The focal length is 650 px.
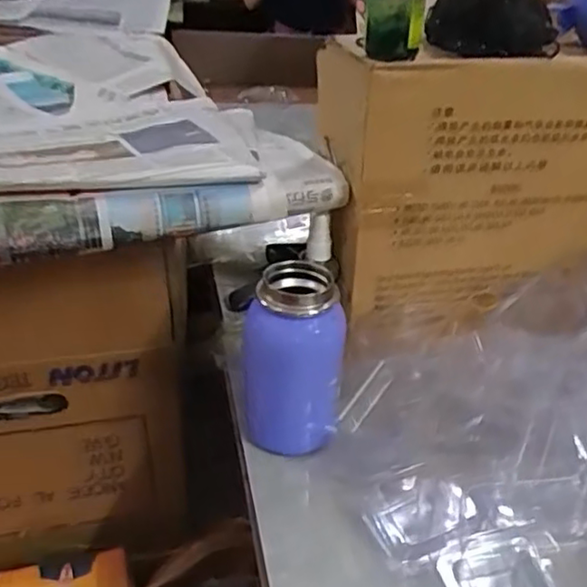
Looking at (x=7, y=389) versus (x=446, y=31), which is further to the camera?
(x=7, y=389)

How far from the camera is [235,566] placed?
733 millimetres

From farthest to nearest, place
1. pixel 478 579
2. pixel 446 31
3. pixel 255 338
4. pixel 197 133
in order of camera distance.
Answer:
pixel 197 133 > pixel 446 31 > pixel 255 338 > pixel 478 579

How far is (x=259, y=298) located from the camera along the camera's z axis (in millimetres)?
475

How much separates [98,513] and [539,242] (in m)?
0.58

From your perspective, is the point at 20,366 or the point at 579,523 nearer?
the point at 579,523

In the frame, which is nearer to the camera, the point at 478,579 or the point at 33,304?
the point at 478,579

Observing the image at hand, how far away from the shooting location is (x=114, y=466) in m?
0.74

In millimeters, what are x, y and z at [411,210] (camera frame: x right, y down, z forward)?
(105, -71, 575)

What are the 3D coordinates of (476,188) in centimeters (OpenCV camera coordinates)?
(16.3, -9.2, 57.8)

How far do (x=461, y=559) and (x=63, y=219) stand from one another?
1.205 feet

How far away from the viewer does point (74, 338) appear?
0.64 m

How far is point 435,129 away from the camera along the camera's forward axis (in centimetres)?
54.0

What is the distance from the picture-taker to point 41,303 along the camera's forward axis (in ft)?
2.00

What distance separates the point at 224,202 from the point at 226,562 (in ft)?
1.41

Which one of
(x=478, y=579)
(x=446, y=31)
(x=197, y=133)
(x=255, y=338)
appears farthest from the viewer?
(x=197, y=133)

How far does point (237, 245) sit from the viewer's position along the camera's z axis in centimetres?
77.6

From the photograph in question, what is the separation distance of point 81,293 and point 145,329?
6.8 cm

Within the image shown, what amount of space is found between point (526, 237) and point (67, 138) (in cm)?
45.2

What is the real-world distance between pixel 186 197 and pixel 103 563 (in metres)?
0.46

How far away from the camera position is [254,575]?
2.472 ft

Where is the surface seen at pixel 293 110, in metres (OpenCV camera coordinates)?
(0.004, -0.383, 1.441)

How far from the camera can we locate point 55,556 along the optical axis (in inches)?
30.99
